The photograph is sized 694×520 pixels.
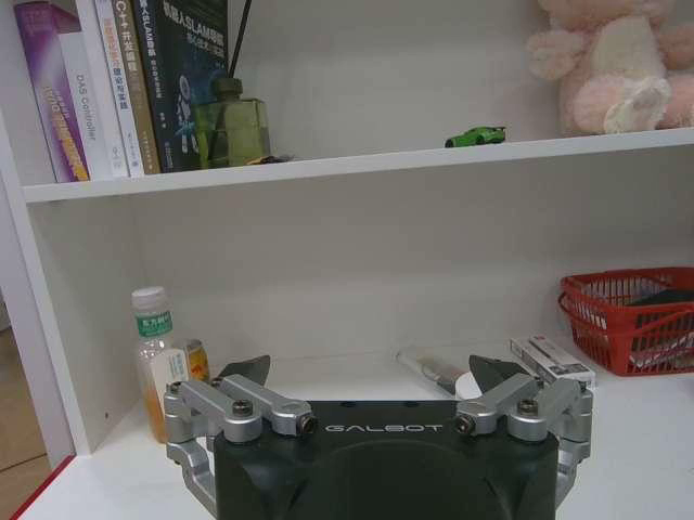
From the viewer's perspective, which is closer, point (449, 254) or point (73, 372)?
point (73, 372)

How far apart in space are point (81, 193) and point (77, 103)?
0.120m

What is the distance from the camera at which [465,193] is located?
2.344 feet

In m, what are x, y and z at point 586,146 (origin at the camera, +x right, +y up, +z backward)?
(0.263, 0.133, -0.470)

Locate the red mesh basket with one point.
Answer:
[634, 319]

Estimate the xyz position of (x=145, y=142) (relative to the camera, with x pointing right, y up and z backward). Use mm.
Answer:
(-246, 150, -513)

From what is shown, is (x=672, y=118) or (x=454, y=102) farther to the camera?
(x=454, y=102)

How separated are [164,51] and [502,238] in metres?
0.575

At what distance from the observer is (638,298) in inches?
29.33

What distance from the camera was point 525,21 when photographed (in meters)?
0.655

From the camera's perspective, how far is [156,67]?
495mm

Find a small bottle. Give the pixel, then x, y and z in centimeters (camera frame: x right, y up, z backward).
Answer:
(155, 351), at (-24.6, -10.9, -54.0)

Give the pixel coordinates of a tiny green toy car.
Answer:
(476,137)

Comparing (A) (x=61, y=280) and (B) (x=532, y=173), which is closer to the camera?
(A) (x=61, y=280)

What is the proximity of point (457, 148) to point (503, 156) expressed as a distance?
5.3cm

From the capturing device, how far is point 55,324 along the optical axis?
0.509 meters

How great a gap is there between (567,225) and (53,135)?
77.3cm

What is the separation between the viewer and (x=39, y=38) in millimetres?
491

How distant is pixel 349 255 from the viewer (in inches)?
29.07

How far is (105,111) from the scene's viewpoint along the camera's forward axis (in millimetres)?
505
